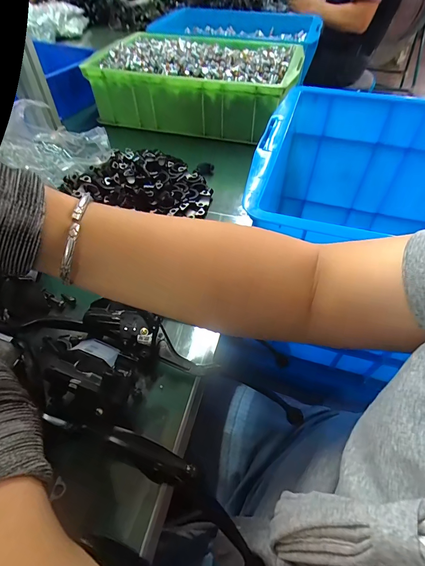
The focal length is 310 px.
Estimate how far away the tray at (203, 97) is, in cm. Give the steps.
Opposite edges: (82, 64), (297, 84)
Physical size: about 44.0 cm
Size in pixels = sqrt((297 - 82)^2 + (84 - 64)^2) = 216 px
Depth = focal length * physical size / size in pixels = 310 * 44.0 / 216 = 63.1 cm
